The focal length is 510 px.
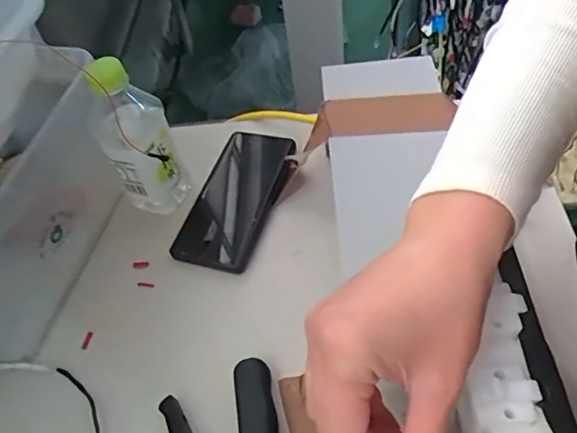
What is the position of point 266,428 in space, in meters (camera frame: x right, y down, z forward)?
(-0.016, 0.151, 0.360)

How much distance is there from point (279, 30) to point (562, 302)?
1.98m

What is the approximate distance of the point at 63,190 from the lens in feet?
1.62

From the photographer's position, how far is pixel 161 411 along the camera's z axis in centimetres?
39.8

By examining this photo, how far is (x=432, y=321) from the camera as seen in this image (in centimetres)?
22.3

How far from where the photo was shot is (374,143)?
449 millimetres

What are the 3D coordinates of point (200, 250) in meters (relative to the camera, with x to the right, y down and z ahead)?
(-0.085, 0.033, 0.486)

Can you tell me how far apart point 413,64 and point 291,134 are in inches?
5.70

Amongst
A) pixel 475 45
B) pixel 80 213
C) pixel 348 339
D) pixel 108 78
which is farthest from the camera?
pixel 475 45

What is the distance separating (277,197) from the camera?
50.9 centimetres

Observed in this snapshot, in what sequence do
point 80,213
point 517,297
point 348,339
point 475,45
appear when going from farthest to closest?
point 475,45 > point 80,213 > point 517,297 > point 348,339

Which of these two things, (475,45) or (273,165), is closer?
(273,165)

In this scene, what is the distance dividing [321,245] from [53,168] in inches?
10.24

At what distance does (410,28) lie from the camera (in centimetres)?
100.5

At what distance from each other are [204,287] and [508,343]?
0.27 meters

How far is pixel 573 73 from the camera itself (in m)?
0.29

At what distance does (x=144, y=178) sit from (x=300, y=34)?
661 mm

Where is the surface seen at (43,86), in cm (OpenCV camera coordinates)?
(-23.4, -12.4, 48.5)

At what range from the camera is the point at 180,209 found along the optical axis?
0.53m

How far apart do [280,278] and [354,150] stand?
132mm

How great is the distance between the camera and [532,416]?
26.2cm

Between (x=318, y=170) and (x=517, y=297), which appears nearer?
(x=517, y=297)

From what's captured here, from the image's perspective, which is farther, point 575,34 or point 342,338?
point 575,34
